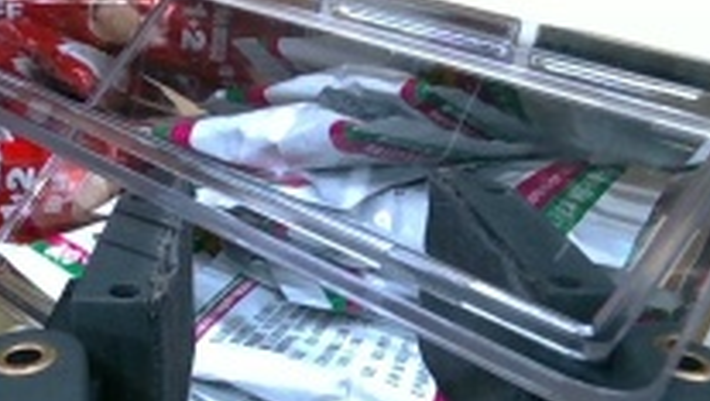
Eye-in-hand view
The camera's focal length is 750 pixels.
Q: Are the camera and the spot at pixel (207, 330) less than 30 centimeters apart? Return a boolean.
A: True
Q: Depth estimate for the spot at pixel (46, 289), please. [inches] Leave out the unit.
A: 5.9
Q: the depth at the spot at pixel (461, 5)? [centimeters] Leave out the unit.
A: 14.3
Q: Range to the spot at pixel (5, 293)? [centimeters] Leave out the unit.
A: 15.0
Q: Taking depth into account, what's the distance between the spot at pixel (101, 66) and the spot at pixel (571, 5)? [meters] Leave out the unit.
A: 0.105
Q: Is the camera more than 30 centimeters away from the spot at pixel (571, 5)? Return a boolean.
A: False
